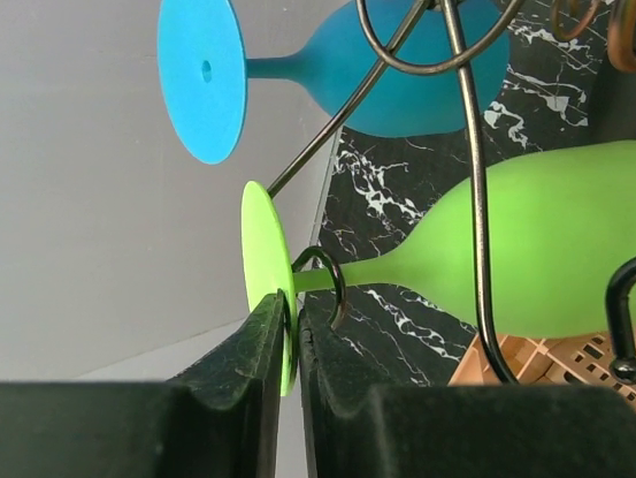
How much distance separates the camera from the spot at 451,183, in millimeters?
Its depth is about 501 mm.

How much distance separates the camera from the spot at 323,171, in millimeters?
Its depth is about 665 mm.

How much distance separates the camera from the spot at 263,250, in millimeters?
Its depth is about 157 mm.

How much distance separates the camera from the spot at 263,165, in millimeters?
Its depth is about 612 mm.

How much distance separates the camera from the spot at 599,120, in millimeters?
Its depth is about 370 mm.

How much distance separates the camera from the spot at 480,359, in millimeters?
Its depth is about 456 mm.

